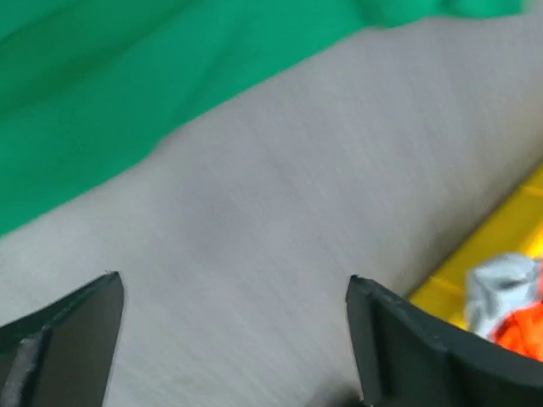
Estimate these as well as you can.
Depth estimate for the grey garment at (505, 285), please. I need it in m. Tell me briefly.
I'd say 0.325 metres.
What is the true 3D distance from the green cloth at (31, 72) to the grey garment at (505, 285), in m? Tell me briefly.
I get 0.326 metres.
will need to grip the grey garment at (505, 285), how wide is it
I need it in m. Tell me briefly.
The grey garment at (505, 285): about 0.040 metres.
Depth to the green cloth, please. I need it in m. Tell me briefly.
That's 0.194 metres.
